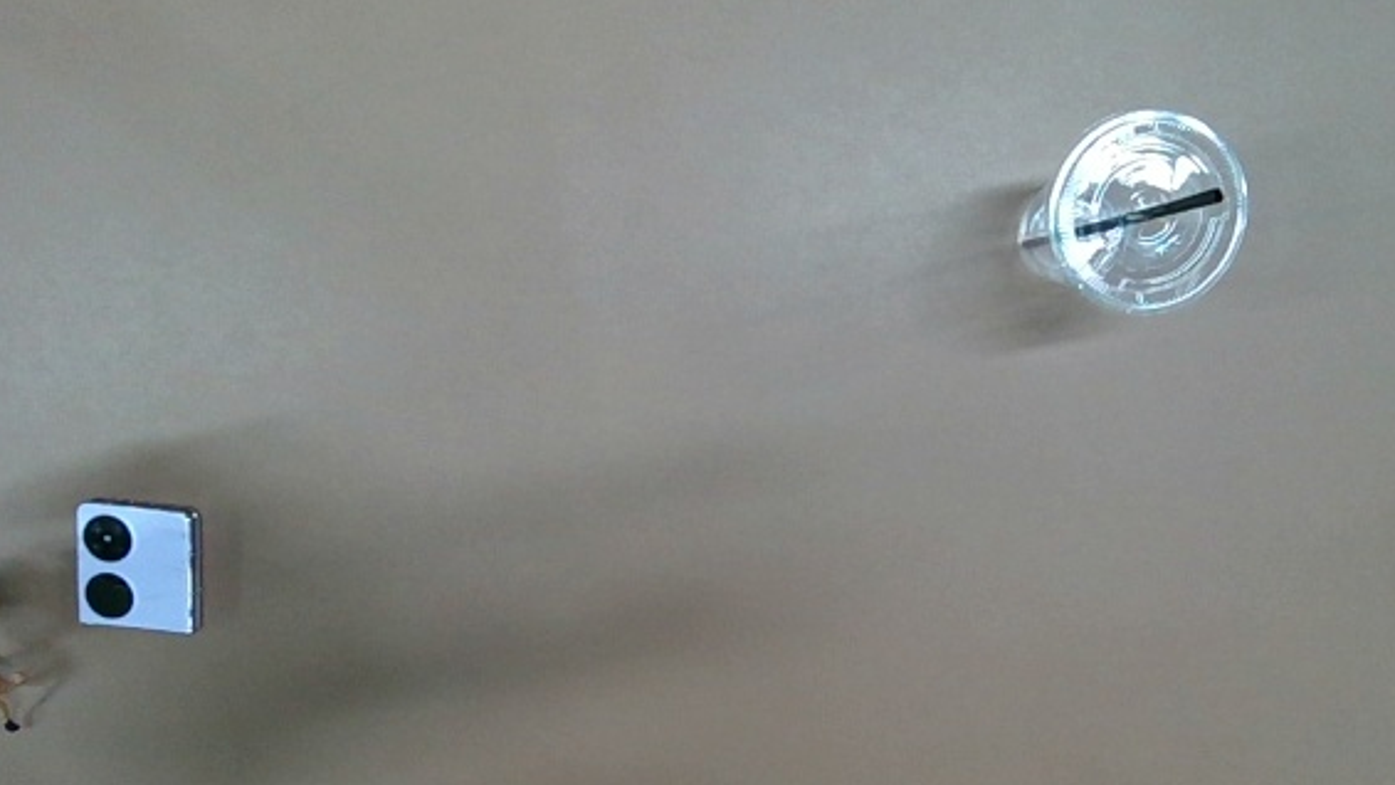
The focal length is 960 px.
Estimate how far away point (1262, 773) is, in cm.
67.1
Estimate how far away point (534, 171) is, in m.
0.59
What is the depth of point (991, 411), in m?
0.62
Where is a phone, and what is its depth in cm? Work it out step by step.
Pixel: (139, 569)
Edges: (77, 566), (201, 566)
Size in the image = 201 − 77 = 124 px
Real size ≈ 8.0 cm
Depth = focal length × real size ÷ size in the image = 960 × 8.0 ÷ 124 = 61.9 cm
